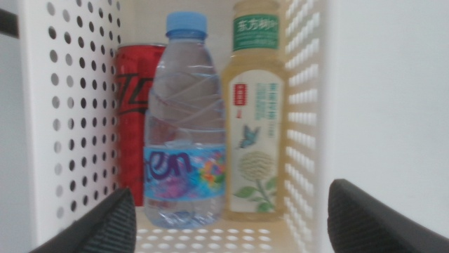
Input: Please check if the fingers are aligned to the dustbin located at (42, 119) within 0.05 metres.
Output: no
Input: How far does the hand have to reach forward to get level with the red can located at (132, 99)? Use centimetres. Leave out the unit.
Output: 16.5
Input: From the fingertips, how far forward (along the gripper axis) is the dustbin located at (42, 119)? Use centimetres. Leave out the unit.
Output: 9.1
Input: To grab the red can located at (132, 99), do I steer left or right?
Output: left
